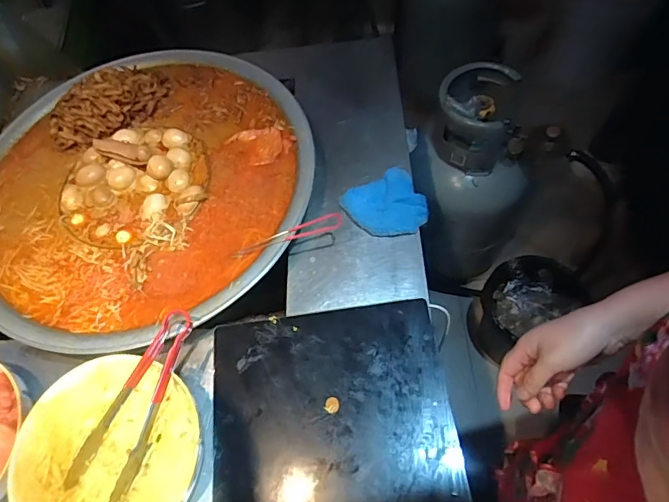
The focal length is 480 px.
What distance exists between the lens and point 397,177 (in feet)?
2.480

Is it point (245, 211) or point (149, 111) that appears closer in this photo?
point (245, 211)

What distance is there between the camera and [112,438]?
0.582 m

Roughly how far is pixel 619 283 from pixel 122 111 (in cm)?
131.0

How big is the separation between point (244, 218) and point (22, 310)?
35.3 centimetres

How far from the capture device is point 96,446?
1.891 feet

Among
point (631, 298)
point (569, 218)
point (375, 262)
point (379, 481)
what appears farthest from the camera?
point (569, 218)

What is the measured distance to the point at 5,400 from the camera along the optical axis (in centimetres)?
62.6

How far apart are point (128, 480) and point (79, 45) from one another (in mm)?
1708

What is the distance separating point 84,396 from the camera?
594 mm

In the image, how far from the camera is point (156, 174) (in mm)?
765

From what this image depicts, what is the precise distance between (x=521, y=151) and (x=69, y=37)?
161.6cm

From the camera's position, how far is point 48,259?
73.2 cm

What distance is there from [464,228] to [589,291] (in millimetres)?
403

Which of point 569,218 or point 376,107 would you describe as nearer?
point 376,107

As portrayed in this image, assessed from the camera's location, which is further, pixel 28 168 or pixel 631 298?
pixel 28 168

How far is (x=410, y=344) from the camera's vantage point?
633 millimetres

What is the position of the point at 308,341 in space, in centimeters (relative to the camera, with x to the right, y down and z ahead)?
(-3.5, 12.2, 64.2)

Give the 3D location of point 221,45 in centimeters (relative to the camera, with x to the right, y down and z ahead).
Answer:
(-49.4, -89.9, 208.7)

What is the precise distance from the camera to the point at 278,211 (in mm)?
727

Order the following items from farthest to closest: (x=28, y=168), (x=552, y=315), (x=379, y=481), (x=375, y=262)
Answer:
(x=552, y=315), (x=28, y=168), (x=375, y=262), (x=379, y=481)

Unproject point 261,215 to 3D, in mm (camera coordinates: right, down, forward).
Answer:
(-111, -55, 727)

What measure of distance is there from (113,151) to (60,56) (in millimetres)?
482
